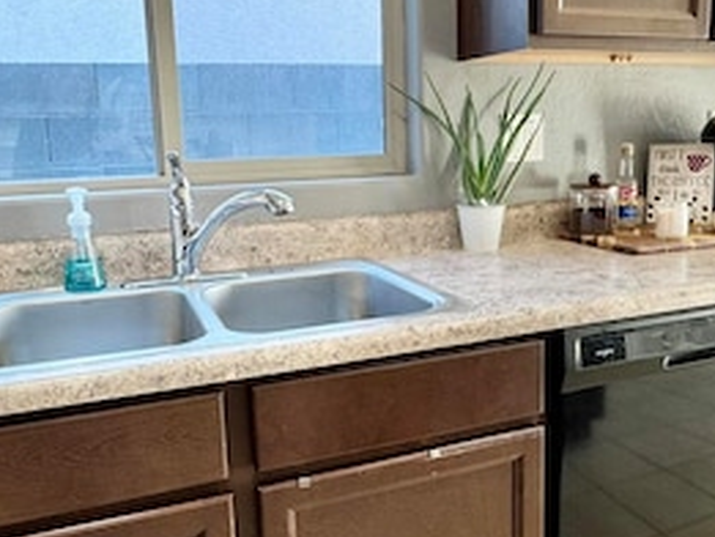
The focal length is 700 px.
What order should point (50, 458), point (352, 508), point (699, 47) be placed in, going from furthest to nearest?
1. point (699, 47)
2. point (352, 508)
3. point (50, 458)

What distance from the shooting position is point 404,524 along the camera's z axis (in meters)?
1.18

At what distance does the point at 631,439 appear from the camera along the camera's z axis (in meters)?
1.31

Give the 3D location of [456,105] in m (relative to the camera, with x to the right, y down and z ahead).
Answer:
(0.25, -0.42, 1.77)

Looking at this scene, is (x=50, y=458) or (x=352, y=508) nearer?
(x=50, y=458)

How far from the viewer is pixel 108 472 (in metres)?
0.98

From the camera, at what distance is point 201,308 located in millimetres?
1333

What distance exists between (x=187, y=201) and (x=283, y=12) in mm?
558

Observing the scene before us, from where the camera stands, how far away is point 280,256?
1625 mm

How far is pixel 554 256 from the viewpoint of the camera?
1.63 meters

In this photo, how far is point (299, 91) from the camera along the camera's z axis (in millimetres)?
1739

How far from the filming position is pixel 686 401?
4.38ft

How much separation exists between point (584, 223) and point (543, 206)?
0.41 ft

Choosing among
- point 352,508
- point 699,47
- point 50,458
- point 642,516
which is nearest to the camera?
point 50,458

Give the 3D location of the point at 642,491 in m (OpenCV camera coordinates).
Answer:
(0.55, 0.43, 1.35)

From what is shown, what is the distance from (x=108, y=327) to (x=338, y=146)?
71 cm

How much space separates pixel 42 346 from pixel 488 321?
34.6 inches

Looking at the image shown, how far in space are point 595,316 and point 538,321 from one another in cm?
12

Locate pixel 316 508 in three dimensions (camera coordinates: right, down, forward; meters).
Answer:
(-0.06, 0.37, 1.11)

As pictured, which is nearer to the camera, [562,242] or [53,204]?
[53,204]

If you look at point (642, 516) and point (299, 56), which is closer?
point (642, 516)

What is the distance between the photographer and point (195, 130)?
65.7 inches

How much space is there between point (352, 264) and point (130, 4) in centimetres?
77
